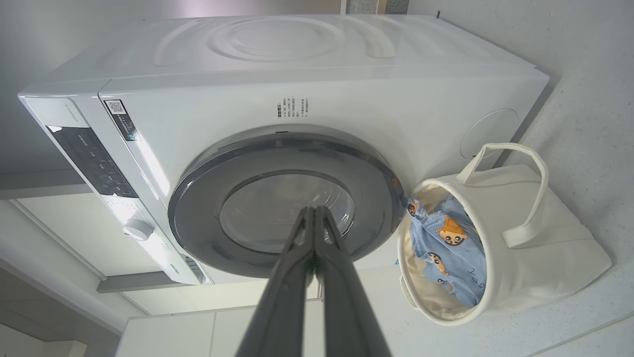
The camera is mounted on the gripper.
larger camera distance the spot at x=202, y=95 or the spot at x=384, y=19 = The spot at x=384, y=19.
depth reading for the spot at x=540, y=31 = 16 in.
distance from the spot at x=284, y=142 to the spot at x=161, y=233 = 15 in.
